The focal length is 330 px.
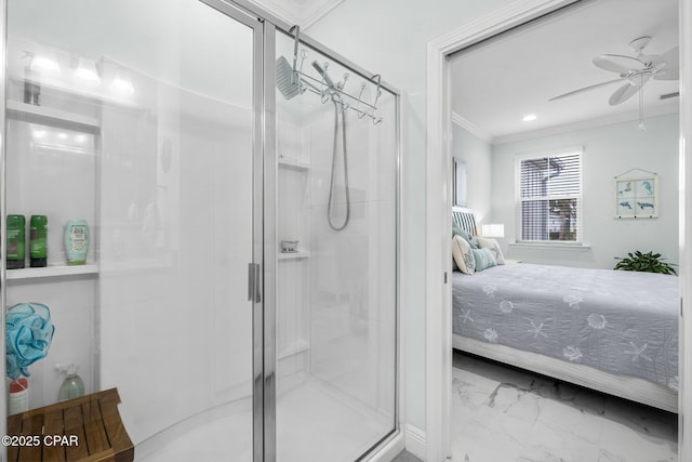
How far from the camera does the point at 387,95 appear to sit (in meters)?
1.74

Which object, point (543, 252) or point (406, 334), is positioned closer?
point (406, 334)

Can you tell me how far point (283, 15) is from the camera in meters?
2.42

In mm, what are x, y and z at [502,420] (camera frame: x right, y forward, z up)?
(980, 2039, -1187)

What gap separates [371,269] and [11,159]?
4.48ft

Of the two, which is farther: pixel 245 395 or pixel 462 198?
pixel 462 198

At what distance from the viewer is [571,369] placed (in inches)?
87.0

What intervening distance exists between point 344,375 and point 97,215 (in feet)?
3.96

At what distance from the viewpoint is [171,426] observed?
1205 millimetres

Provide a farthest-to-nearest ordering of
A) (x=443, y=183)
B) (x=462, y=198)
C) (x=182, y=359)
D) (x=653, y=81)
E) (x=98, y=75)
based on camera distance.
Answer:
(x=462, y=198), (x=653, y=81), (x=443, y=183), (x=182, y=359), (x=98, y=75)

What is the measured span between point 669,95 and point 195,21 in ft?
13.9

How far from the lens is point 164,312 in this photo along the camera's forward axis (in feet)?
3.94

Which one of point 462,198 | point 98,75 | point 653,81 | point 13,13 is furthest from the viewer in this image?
point 462,198

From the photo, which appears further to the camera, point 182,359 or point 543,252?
point 543,252

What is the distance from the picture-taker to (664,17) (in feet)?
7.80

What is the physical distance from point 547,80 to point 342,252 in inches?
129

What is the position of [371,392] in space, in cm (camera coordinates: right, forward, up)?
(13, 167, -83)

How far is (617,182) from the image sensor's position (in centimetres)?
442

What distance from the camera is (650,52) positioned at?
9.50 feet

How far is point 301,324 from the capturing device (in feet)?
4.49

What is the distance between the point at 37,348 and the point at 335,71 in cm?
144

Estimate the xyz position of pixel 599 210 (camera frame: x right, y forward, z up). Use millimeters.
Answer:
(3584, 4594, 290)

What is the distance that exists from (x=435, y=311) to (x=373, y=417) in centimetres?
62
